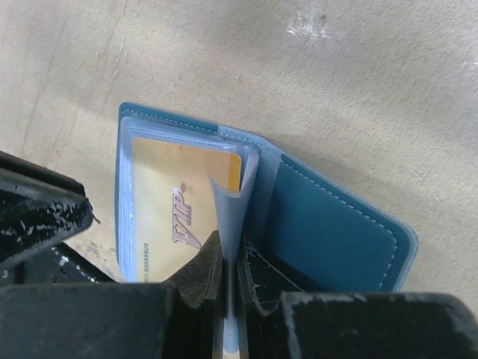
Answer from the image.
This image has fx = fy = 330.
- Is the yellow VIP card at (166, 194) at a distance of less than 0.02 meters from the tips of the gripper fingers? True or false?
- False.
- If the gripper were to line up with the open steel-blue folding card holder at (338, 224), would it shift left or right? Answer in a sentence.
- The side of the gripper that the open steel-blue folding card holder at (338, 224) is on is the right.
